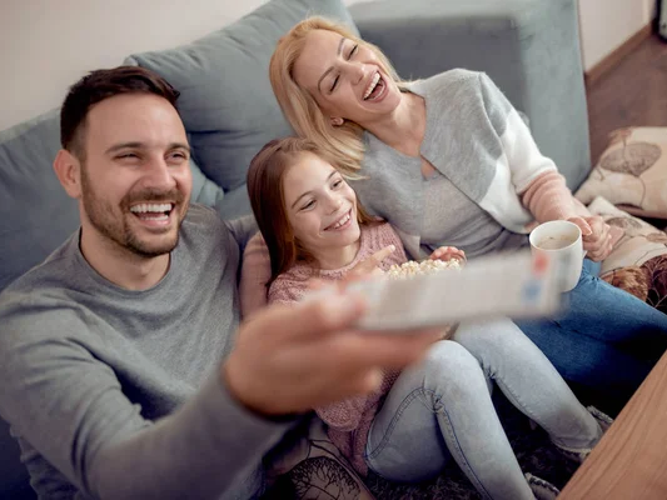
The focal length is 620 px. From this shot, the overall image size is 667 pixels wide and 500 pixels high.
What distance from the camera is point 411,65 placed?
6.64ft

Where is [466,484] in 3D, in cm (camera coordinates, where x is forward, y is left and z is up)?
(114, -24, -43)

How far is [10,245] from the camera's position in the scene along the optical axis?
1.27 meters

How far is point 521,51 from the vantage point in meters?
1.77

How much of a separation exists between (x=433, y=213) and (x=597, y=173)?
79cm

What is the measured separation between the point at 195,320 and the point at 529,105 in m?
1.25

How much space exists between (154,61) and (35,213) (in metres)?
0.51

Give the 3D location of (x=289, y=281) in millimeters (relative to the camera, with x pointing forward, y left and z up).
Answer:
(1170, 83, -60)

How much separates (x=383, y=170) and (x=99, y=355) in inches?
28.6

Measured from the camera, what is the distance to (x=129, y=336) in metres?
0.98

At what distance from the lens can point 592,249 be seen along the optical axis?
50.9 inches

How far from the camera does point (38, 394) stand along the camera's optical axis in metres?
0.77

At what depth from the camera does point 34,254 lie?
50.8 inches

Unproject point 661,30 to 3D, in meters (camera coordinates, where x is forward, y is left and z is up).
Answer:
(3.53, -1.89, 1.27)

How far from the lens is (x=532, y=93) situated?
1.83 metres

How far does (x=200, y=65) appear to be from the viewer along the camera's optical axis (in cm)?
160

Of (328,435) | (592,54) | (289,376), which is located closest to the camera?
(289,376)

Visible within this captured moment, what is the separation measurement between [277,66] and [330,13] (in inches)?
25.2

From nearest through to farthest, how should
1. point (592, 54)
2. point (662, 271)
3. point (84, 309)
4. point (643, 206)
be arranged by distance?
point (84, 309) < point (662, 271) < point (643, 206) < point (592, 54)

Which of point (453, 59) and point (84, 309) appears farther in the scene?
point (453, 59)

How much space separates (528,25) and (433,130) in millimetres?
638

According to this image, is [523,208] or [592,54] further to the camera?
[592,54]

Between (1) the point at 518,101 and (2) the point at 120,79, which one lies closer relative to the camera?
(2) the point at 120,79
